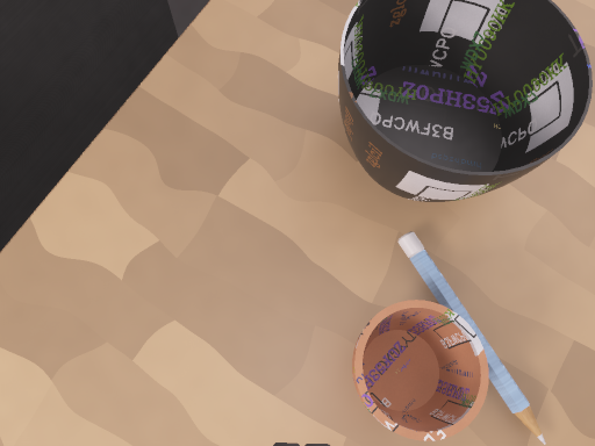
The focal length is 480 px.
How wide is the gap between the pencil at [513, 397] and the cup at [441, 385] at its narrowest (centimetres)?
1.3
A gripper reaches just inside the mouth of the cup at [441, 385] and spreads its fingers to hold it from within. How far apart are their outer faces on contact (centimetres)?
5.1
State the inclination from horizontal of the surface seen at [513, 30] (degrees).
82
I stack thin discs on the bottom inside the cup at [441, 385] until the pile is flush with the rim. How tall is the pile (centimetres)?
3.8
